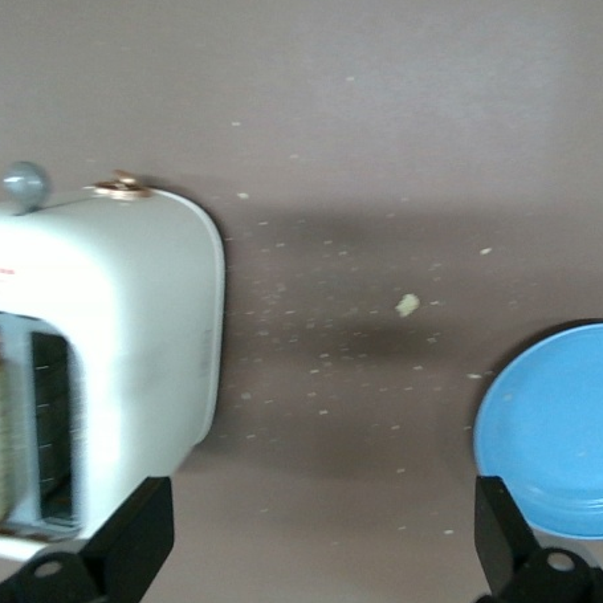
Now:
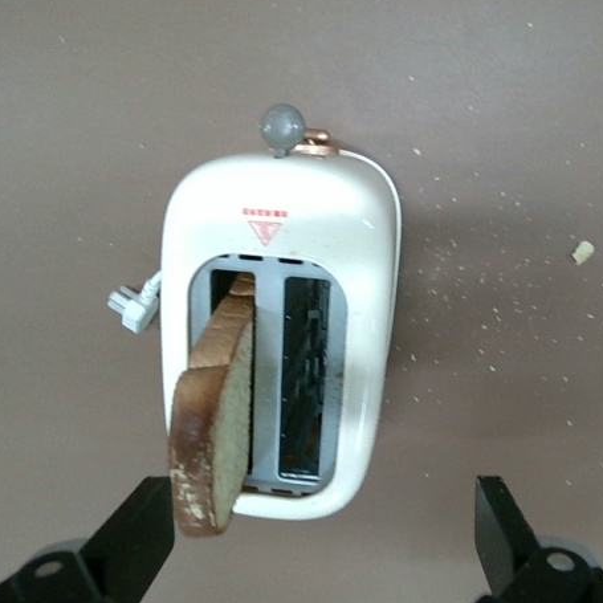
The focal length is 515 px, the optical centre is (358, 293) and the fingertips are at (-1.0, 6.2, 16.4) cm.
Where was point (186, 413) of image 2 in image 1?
out of view
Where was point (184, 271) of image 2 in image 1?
out of view
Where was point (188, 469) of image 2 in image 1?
out of view
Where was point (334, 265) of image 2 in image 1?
[66, 324]
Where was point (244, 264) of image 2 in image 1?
out of view
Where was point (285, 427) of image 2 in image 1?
[52, 471]
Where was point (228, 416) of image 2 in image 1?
out of view
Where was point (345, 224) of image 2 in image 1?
[75, 284]
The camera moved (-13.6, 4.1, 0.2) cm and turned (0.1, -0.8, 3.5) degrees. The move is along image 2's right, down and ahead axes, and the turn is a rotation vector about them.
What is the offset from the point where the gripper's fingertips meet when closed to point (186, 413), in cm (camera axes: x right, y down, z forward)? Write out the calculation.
In image 1: out of view, so can't triangulate
Depth ≈ 22.5 cm
Right of the camera = (x - centre x) · depth / focal length = (186 - 358) · 22.5 / 515 = -7.5 cm
Down from the camera = (y - centre y) · depth / focal length = (413 - 293) · 22.5 / 515 = 5.2 cm
From the fingertips = (right, down, depth) - fingertips = (-7.5, 5.2, 22.5) - (-1.0, 6.2, 16.4) = (-6.5, -1.0, 6.1) cm
Would the fingertips close on that exact spot? no
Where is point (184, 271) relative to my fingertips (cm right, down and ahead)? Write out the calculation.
In image 1: out of view, so can't triangulate
Depth ≈ 27.6 cm
Right of the camera = (x - centre x) · depth / focal length = (184 - 358) · 27.6 / 515 = -9.3 cm
Down from the camera = (y - centre y) · depth / focal length = (271 - 293) · 27.6 / 515 = -1.2 cm
From the fingertips = (right, down, depth) - fingertips = (-9.3, -1.2, 27.6) - (-1.0, 6.2, 16.4) = (-8.3, -7.4, 11.2) cm
Would the fingertips close on that exact spot? no
